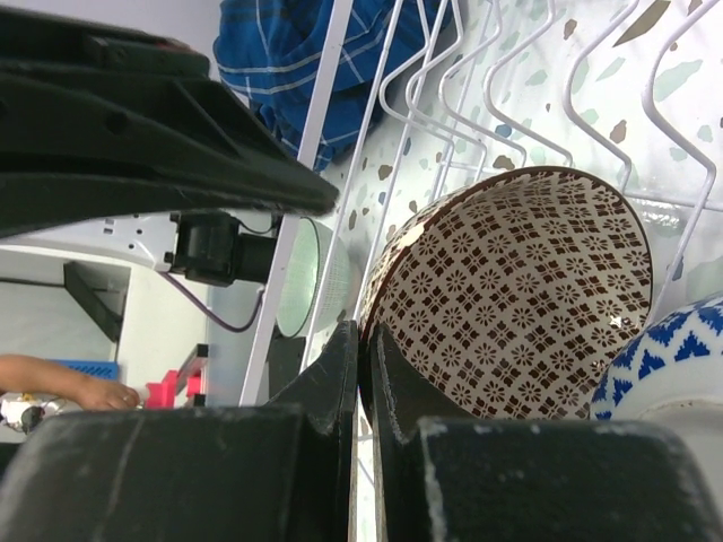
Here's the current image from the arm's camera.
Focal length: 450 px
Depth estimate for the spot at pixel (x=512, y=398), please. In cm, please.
18.0 cm
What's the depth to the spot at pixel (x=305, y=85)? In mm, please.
334 mm
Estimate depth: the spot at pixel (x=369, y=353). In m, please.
0.119 m
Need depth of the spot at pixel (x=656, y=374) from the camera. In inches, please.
4.7 in
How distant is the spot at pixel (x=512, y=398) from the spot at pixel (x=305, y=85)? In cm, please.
27.0 cm
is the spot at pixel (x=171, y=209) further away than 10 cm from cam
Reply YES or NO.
YES
